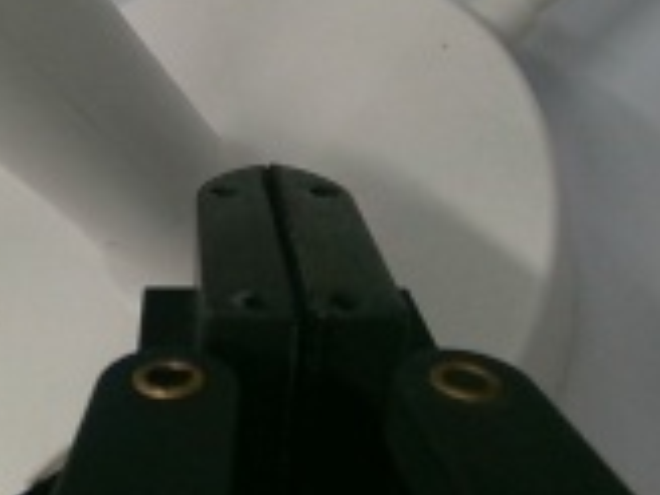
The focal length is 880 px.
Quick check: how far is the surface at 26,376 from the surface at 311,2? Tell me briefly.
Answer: Roughly 7.5 centimeters.
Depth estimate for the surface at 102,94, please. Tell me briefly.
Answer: Looks like 9.1 centimeters.
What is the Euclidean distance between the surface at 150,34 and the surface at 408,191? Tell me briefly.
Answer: Just about 5.9 centimeters.
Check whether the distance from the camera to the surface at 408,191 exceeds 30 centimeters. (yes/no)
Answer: no
